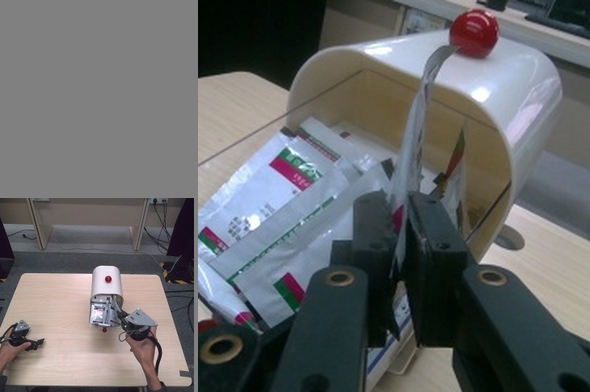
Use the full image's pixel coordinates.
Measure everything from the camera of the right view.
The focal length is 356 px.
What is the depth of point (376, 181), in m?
0.16
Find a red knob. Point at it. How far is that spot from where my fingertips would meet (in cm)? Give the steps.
Where the fingertips would meet: at (389, 216), depth ≈ 11.2 cm
Red knob: at (472, 33), depth ≈ 18.4 cm
Ahead = object depth − fingertip depth = 18.4 − 11.2 = 7.2 cm
Right of the fingertips ≈ 5.0 cm
Down from the fingertips ≈ -9.1 cm
Straight-line distance = √(ahead² + right² + down²) = √(7.2² + 5.0² + (-9.1)²) = 12.6 cm
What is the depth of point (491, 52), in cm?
20.5
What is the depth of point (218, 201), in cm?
18.0
